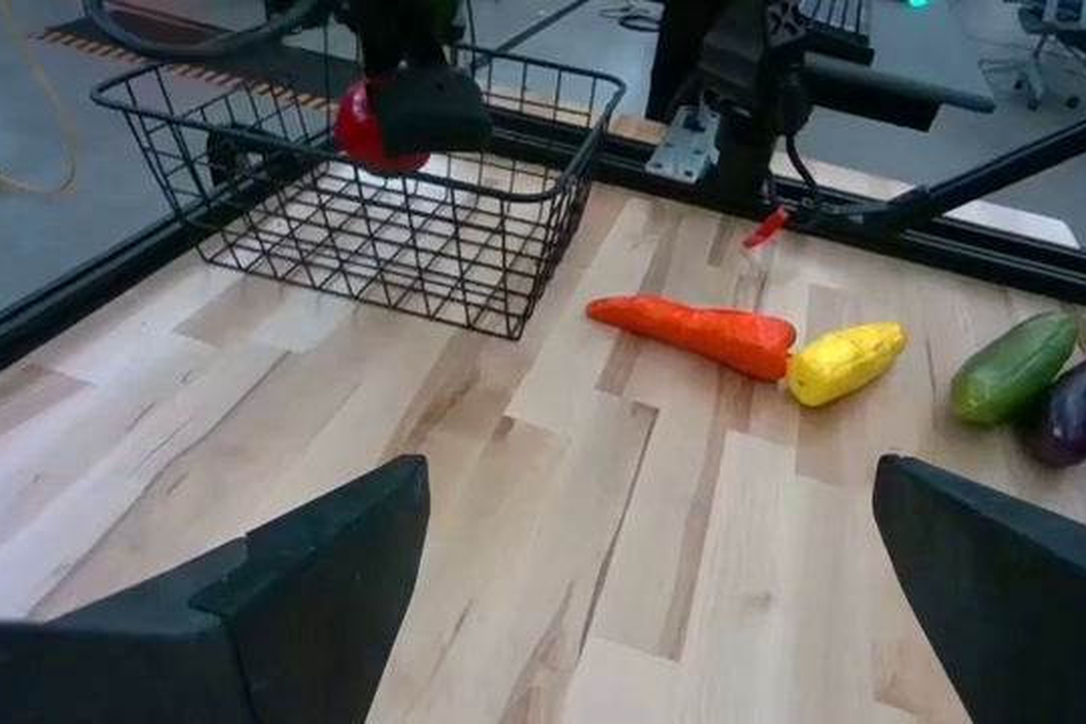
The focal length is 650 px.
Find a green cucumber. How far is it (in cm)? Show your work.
Pixel: (1004, 375)
Opposite edges: (997, 340), (1036, 399)
Apparent span = √((1036 − 997)² + (399 − 340)²) = 71 px
Real span ≈ 4.6 cm
Distance = focal length × real span / apparent span = 650 × 4.6 / 71 = 42.1 cm
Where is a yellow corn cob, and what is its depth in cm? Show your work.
Pixel: (853, 352)
Opposite edges: (833, 333), (860, 387)
Apparent span = √((860 − 833)² + (387 − 333)²) = 60 px
Real span ≈ 3.9 cm
Distance = focal length × real span / apparent span = 650 × 3.9 / 60 = 42.2 cm
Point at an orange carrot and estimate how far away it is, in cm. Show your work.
Pixel: (737, 338)
Opposite edges: (617, 297), (787, 354)
Apparent span = √((787 − 617)² + (354 − 297)²) = 179 px
Real span ≈ 12.2 cm
Distance = focal length × real span / apparent span = 650 × 12.2 / 179 = 44.3 cm
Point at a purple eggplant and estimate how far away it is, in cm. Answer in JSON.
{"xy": [1066, 423], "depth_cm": 40.4}
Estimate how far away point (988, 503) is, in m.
0.08
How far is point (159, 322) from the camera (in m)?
0.41
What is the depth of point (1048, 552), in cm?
7.1
